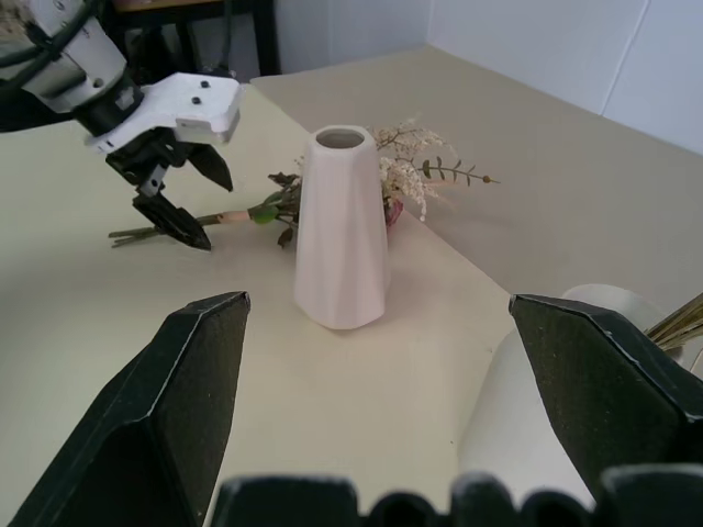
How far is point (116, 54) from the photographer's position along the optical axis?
0.954 feet

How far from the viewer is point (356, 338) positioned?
341mm

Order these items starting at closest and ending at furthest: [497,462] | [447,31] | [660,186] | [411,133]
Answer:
[497,462]
[411,133]
[660,186]
[447,31]

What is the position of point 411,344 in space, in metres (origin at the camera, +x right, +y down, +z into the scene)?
(0.051, 0.064, 0.338)

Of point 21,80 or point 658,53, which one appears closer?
point 21,80

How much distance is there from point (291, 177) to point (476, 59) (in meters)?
0.547

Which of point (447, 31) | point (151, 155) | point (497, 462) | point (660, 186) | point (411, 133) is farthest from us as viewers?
point (447, 31)

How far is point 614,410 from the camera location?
6.8 centimetres

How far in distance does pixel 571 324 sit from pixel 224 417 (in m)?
0.068

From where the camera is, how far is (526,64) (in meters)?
0.712

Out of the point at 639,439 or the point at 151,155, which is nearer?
the point at 639,439

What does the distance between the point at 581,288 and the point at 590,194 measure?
369 millimetres

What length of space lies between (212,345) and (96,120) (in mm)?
285

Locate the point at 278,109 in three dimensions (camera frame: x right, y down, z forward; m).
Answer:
(-0.102, -0.232, 0.659)

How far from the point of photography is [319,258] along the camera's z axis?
30.1cm

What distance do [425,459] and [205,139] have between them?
0.267 m

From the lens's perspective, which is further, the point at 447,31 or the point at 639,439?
the point at 447,31

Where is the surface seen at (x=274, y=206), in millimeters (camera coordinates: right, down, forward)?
(-66, -51, 402)

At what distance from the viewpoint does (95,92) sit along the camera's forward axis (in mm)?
283

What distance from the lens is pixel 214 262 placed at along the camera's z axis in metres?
0.399

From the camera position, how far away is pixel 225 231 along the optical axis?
0.433 metres

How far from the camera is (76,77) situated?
0.273 metres

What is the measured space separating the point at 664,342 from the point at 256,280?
29.8cm
